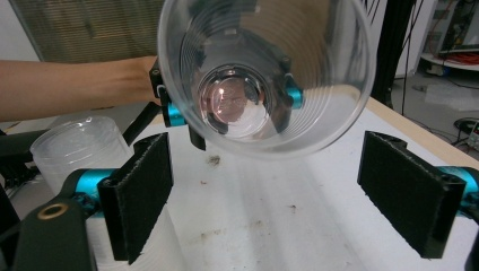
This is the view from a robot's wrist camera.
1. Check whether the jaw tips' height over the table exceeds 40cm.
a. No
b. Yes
a
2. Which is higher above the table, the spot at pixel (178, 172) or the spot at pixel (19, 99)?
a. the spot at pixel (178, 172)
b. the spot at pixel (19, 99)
b
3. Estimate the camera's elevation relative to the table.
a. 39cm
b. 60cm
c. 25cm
c
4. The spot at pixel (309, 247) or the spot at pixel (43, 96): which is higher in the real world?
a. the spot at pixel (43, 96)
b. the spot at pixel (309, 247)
a
